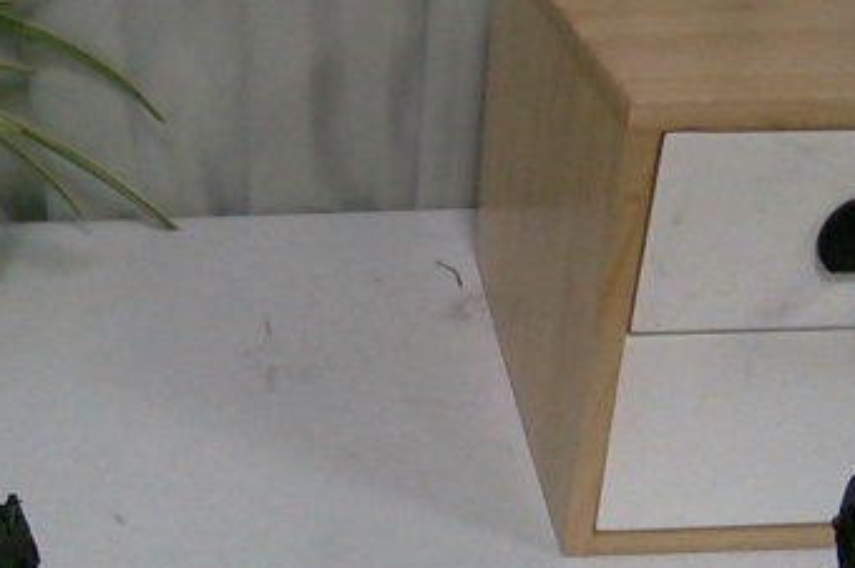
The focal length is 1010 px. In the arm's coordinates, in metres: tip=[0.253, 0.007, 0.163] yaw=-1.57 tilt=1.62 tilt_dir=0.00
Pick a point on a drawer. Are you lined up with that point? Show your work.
Drawer: pixel (743, 224)
Spot straight below the gripper: below the picture
Gap right in the picture ≈ 0.140 m
Gap up in the picture ≈ 0.228 m
Picture right, in the arm's axes = (cos(yaw), sin(yaw)) = (cos(-1.57), sin(-1.57)) = (0.001, -1.000)
Picture up, in the arm's axes = (-sin(yaw), cos(yaw)) = (1.000, 0.001)
Move = gap right × picture right + gap up × picture up = 0.140 × (0.001, -1.000) + 0.228 × (1.000, 0.001) = (0.228, -0.140) m
Goal = tip + move = (0.253, 0.007) + (0.228, -0.140) = (0.481, -0.133) m
Length of the move = √(0.228² + (-0.140)²) = 0.268 m
Lined up (within 0.02 m)? 0.268 ≥ 0.02, so no
